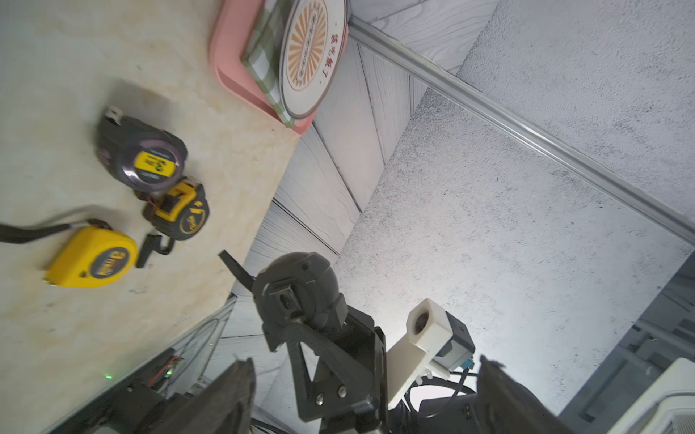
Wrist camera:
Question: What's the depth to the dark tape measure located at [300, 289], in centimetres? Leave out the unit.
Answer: 17.4

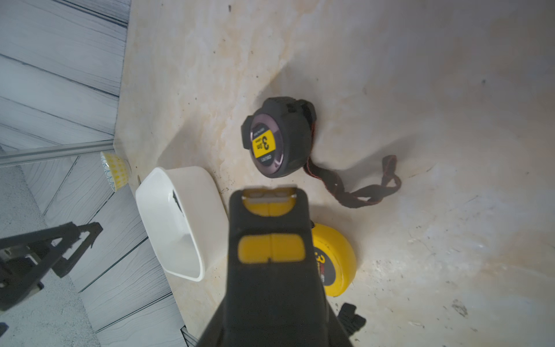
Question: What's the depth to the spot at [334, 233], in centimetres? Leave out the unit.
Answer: 17.3

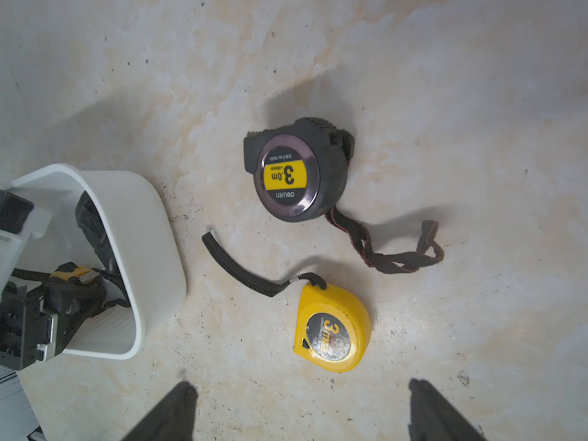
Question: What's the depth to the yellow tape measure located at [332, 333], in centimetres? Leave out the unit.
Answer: 20.2

